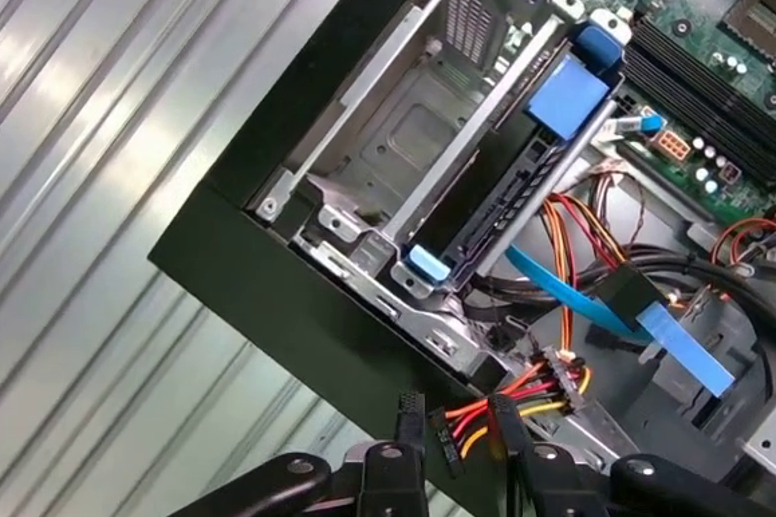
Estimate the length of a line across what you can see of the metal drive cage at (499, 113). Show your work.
Real size ≈ 13.8 cm
Opposite edges: (361, 293), (583, 5)
Size in the image = √((583 − 361)² + (293 − 5)²) = 364 px
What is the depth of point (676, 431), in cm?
29.3
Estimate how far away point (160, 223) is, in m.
0.37
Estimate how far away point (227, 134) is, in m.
0.37
